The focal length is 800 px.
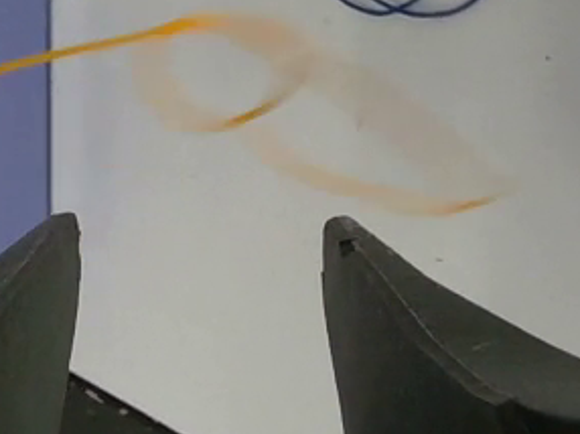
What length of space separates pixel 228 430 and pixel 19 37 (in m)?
0.234

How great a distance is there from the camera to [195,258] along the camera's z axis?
400mm

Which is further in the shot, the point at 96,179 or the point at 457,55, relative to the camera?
the point at 96,179

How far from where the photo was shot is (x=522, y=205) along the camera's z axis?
0.297 meters

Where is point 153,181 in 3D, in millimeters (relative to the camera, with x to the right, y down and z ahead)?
(-71, -19, 407)

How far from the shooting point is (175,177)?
1.300 ft

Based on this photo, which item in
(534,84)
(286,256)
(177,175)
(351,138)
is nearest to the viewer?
(534,84)

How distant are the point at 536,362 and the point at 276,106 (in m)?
0.278

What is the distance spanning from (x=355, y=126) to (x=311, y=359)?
0.110 metres

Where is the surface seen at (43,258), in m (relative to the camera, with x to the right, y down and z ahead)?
(-0.036, 0.006, 0.113)

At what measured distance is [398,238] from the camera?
329mm

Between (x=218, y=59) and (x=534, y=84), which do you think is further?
(x=218, y=59)

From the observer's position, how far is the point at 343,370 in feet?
0.412

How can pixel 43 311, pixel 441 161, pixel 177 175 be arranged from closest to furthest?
pixel 43 311, pixel 441 161, pixel 177 175

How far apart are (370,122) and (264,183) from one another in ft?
0.206

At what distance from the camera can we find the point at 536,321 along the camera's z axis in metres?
0.304

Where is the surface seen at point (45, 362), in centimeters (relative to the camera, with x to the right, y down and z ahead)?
(-3.5, 2.1, 11.3)

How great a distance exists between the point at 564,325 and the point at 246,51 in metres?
0.172

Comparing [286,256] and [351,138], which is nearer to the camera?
[351,138]

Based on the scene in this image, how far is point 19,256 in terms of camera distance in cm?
11.2

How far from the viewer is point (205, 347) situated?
16.07 inches

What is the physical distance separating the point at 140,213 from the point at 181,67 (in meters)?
0.084

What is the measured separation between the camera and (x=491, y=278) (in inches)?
12.20
